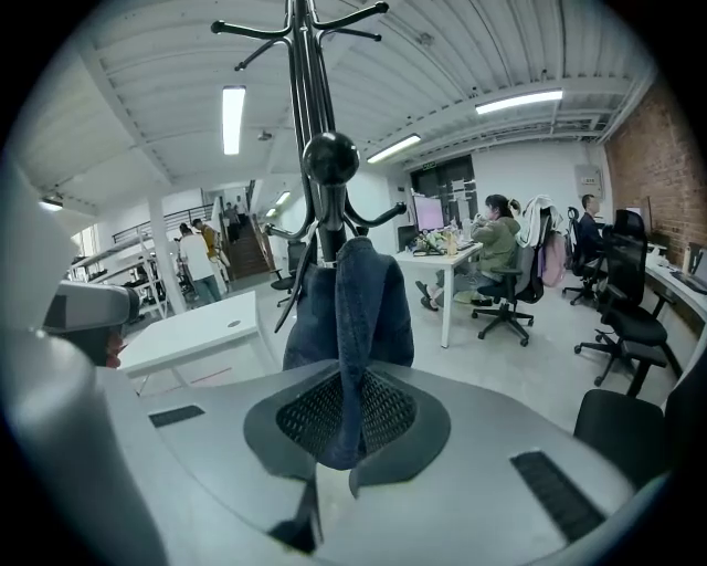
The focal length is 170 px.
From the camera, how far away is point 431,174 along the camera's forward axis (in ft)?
12.696

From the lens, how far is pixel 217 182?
2552mm

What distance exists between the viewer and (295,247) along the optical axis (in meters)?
2.755

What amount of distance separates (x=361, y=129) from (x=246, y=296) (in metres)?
3.324

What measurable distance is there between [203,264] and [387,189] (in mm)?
4314

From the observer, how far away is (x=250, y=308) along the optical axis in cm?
71.9

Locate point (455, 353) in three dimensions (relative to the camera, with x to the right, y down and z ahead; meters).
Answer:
(0.836, 0.599, 1.182)

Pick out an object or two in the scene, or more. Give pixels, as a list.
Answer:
- denim jacket (347, 293)
- knob-ended hook (330, 161)

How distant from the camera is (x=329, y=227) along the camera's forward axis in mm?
194

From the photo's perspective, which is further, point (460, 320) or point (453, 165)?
point (453, 165)

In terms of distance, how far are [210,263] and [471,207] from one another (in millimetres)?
5653

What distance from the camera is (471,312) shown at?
1660mm

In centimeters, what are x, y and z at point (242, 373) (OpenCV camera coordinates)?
(-46.9, 39.2, 57.4)

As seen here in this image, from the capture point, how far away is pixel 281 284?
8.172ft

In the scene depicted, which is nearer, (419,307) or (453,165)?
(419,307)

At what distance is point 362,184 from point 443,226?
2.468m

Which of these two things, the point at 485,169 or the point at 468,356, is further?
the point at 485,169

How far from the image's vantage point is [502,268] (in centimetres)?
107.5
